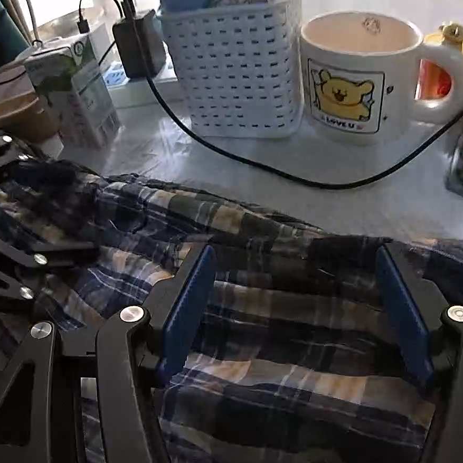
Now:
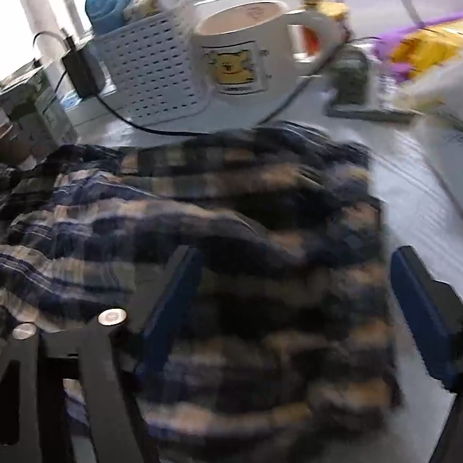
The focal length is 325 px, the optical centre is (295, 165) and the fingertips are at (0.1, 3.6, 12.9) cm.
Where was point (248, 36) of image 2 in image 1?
[377, 65]
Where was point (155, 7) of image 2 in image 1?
out of view
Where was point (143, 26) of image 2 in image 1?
[237, 15]
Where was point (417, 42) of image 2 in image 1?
out of view
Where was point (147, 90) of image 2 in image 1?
[222, 96]
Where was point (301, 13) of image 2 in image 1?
[438, 48]
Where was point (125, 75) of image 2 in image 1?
[197, 72]
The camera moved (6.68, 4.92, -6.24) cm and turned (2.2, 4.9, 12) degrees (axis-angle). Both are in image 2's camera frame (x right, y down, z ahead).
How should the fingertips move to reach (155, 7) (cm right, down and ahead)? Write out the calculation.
Same point in image 1: out of view, so can't triangulate
Depth by eye ≈ 25.3 cm
Right of the camera ≈ -12.9 cm
Down from the camera ≈ -14.6 cm
From the fingertips = (right, down, depth) − fingertips = (-12.9, -14.6, 25.3) − (0.1, 3.6, 12.9) = (-13.0, -18.2, 12.4) cm
Is that point where the fingertips would close? no
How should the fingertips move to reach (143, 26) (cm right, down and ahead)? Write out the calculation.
Same point in image 1: (237, 15)
Lens distortion: too large to triangulate
Depth by eye ≈ 25.6 cm
Right of the camera ≈ -14.0 cm
Down from the camera ≈ -12.9 cm
From the fingertips = (right, down, depth) − fingertips = (-14.0, -12.9, 25.6) − (0.1, 3.6, 12.9) = (-14.1, -16.5, 12.7) cm
Is that point where the fingertips would close? no
